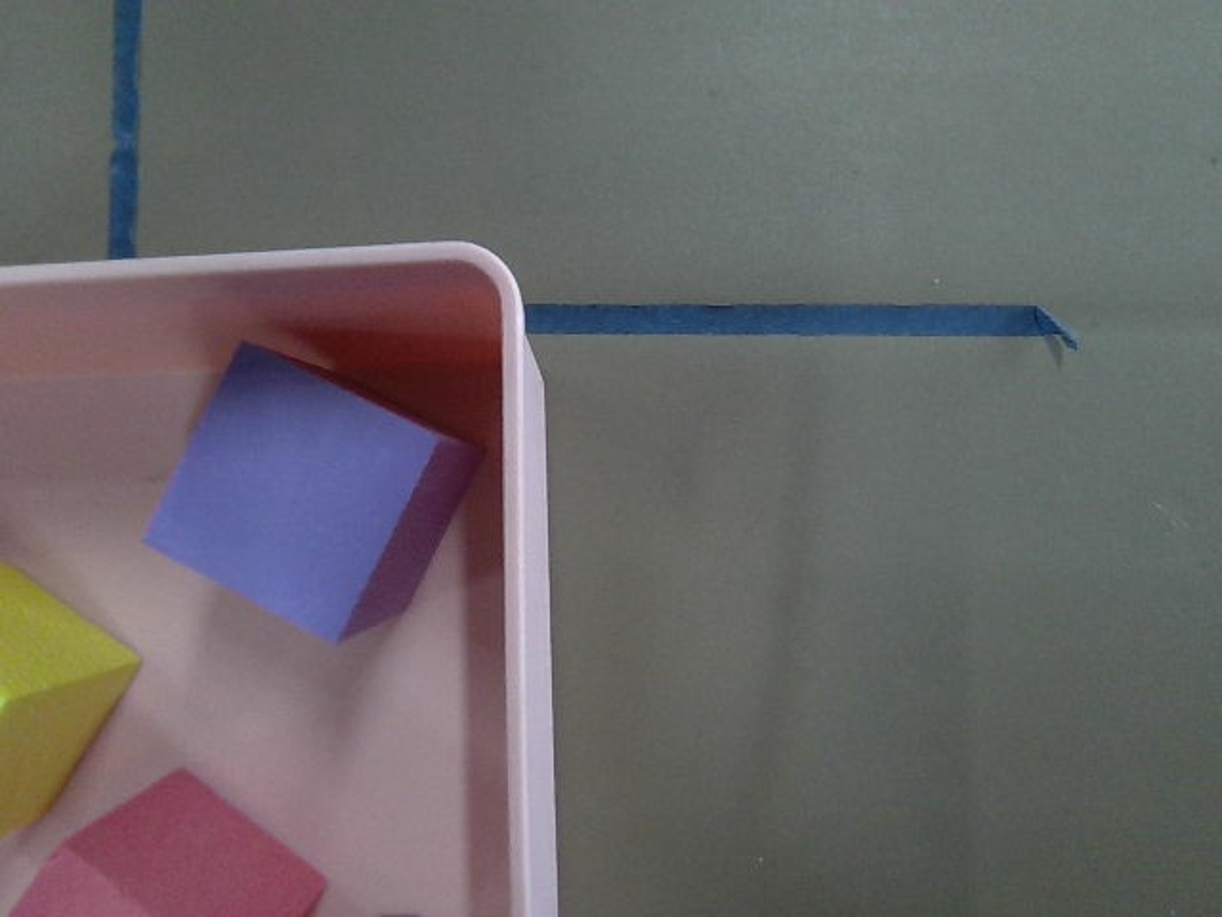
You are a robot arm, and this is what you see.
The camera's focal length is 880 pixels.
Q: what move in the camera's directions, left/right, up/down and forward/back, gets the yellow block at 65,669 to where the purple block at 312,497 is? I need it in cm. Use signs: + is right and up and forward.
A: [8.5, 5.4, -3.1]
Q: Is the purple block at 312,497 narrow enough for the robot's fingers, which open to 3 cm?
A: no
